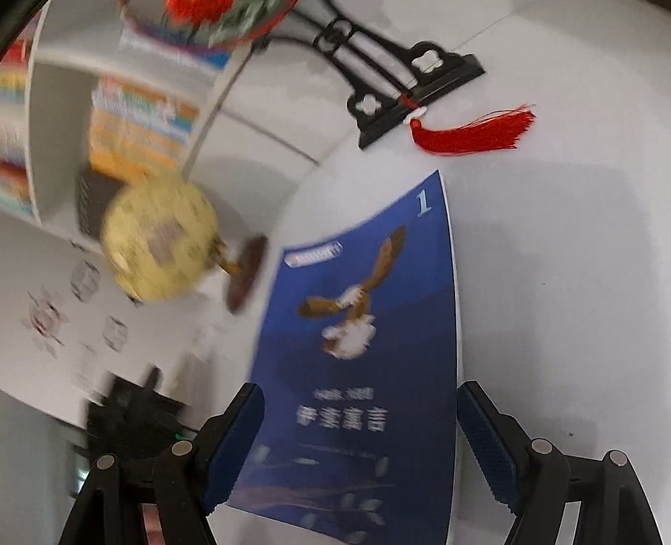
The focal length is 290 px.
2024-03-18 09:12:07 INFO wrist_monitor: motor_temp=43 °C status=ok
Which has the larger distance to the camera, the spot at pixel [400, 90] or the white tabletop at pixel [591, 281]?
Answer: The spot at pixel [400, 90]
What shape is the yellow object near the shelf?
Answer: It is round, like a ball.
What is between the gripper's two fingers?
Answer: A blue book with a picture of a bird on its cover is between them.
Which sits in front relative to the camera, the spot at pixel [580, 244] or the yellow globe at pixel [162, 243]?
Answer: The spot at pixel [580, 244]
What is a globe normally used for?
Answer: Learning where places are on Earth
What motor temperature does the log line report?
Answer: 43 °C
